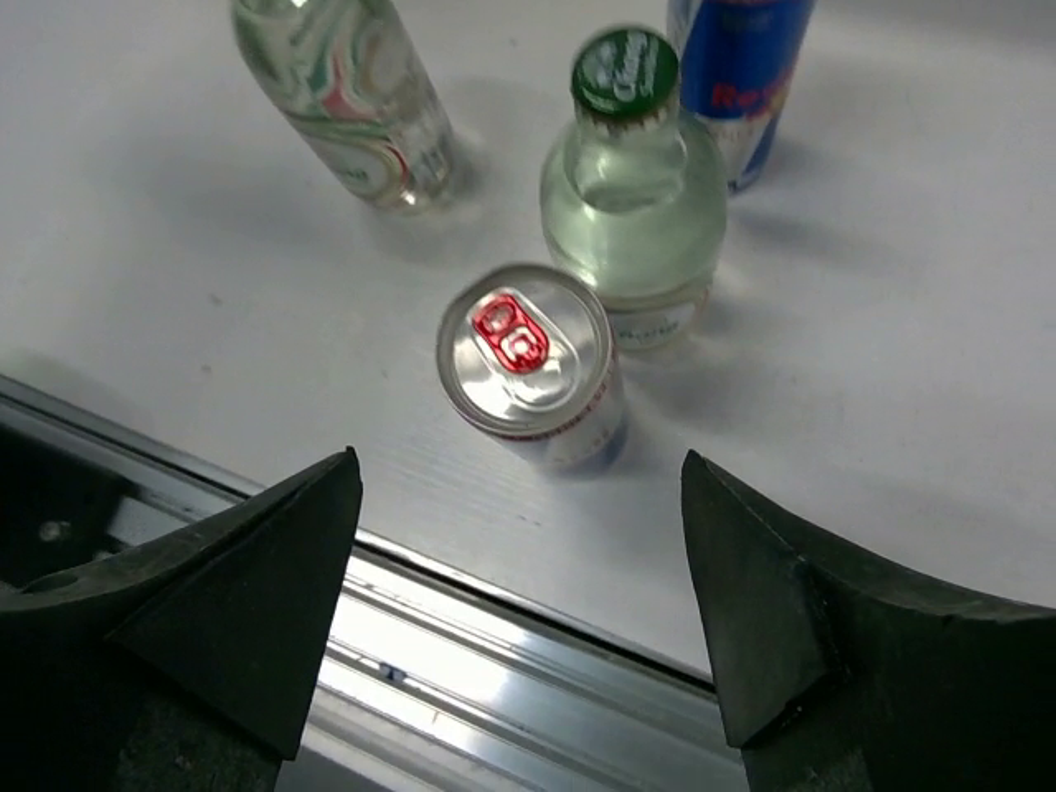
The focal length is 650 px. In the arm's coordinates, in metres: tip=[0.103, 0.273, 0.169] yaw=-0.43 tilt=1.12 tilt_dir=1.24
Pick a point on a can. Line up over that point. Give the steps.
Can: at (525, 347)
Where the gripper would land: (601, 511)
Gap right in the image ≈ -0.005 m
Gap up in the image ≈ 0.039 m
Image right, in the arm's axes = (cos(yaw), sin(yaw)) = (cos(-0.43), sin(-0.43)) = (0.909, -0.417)
Image up, in the arm's axes = (-sin(yaw), cos(yaw)) = (0.417, 0.909)
Move = gap right × image right + gap up × image up = -0.005 × (0.909, -0.417) + 0.039 × (0.417, 0.909) = (0.012, 0.038) m
Goal = tip + move = (0.103, 0.273) + (0.012, 0.038) = (0.115, 0.311) m
Length of the move = √(0.012² + 0.038²) = 0.040 m
Lined up before moving (within 0.02 m)? 0.040 ≥ 0.02, so no
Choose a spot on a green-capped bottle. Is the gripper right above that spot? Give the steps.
Green-capped bottle: at (632, 190)
Where the gripper would land: (601, 511)
Gap right in the image ≈ 0.027 m
Gap up in the image ≈ 0.084 m
Image right, in the arm's axes = (cos(yaw), sin(yaw)) = (cos(-0.43), sin(-0.43)) = (0.909, -0.417)
Image up, in the arm's axes = (-sin(yaw), cos(yaw)) = (0.417, 0.909)
Move = gap right × image right + gap up × image up = 0.027 × (0.909, -0.417) + 0.084 × (0.417, 0.909) = (0.060, 0.065) m
Goal = tip + move = (0.103, 0.273) + (0.060, 0.065) = (0.163, 0.338) m
Length of the move = √(0.060² + 0.065²) = 0.088 m
Lined up (within 0.02 m)? 0.088 ≥ 0.02, so no
